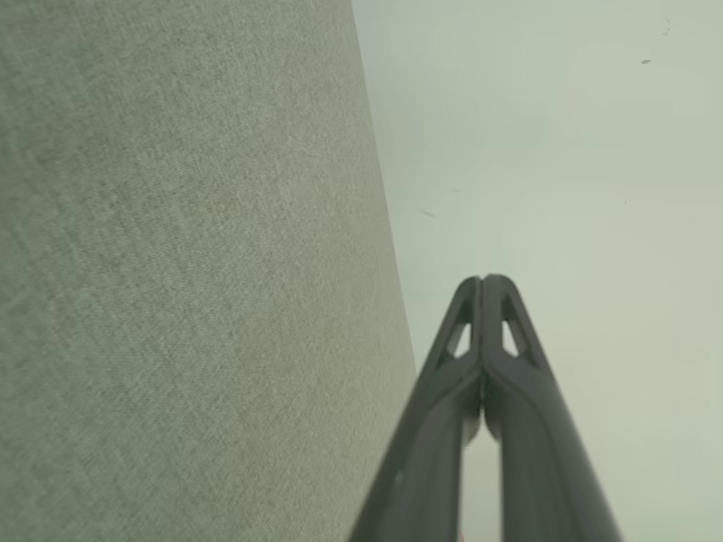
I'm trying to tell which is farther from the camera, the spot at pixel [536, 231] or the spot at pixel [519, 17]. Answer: spot at pixel [536, 231]
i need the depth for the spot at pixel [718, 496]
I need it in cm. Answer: 63.0
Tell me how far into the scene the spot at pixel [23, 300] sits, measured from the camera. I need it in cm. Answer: 15.9
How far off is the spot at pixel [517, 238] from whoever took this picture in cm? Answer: 55.8
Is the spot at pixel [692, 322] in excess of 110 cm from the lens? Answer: nope
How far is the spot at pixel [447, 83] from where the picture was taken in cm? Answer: 50.6
